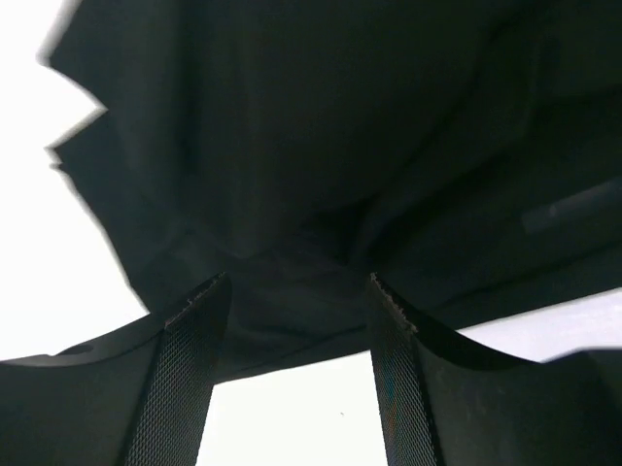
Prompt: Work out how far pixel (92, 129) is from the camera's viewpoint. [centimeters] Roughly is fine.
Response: Roughly 22 cm.

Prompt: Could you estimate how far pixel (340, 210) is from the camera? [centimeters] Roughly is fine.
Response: The camera is 20 cm from pixel (340, 210).

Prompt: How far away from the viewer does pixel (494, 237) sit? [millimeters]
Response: Looks like 205 mm.

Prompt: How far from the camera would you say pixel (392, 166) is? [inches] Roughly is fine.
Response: 7 in from the camera.

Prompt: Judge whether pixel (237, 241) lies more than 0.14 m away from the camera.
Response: Yes

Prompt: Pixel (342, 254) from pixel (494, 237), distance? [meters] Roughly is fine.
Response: Somewhere around 0.08 m.

